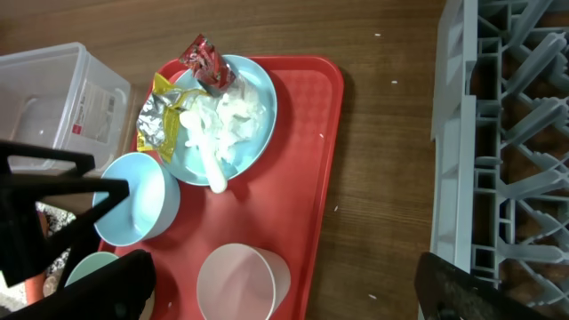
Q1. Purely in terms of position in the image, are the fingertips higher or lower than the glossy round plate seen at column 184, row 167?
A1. lower

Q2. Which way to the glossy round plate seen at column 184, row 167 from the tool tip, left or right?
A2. left

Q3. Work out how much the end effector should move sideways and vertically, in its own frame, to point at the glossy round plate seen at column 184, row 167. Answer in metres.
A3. 0.136 metres to the left, 0.104 metres down

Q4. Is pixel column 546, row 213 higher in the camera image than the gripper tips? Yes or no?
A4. yes

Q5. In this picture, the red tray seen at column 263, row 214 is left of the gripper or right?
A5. left

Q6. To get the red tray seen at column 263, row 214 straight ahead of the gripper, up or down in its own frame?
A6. down

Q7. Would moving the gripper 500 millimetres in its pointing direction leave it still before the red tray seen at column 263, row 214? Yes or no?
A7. no

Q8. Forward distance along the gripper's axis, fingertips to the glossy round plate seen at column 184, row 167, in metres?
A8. 0.283 metres

